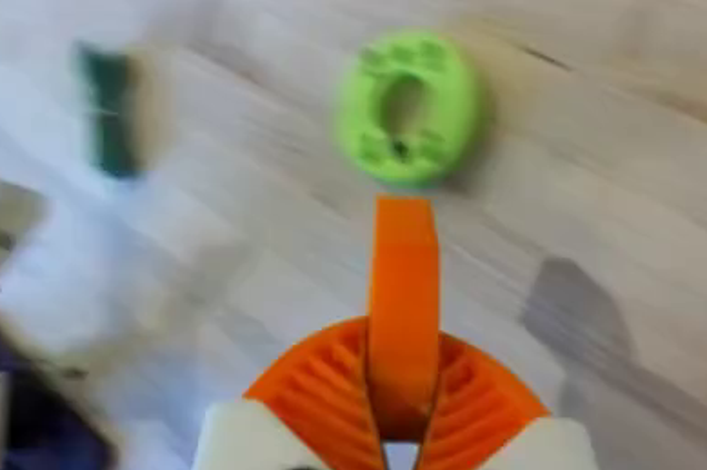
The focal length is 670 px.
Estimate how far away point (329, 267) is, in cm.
42.3
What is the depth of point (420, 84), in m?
0.40
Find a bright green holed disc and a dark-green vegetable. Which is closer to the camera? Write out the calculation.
Bright green holed disc: pixel (413, 106), depth ≈ 40.0 cm
Dark-green vegetable: pixel (109, 107), depth ≈ 49.8 cm
Depths: 40.0 < 49.8
Closer: bright green holed disc
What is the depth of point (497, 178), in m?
0.38
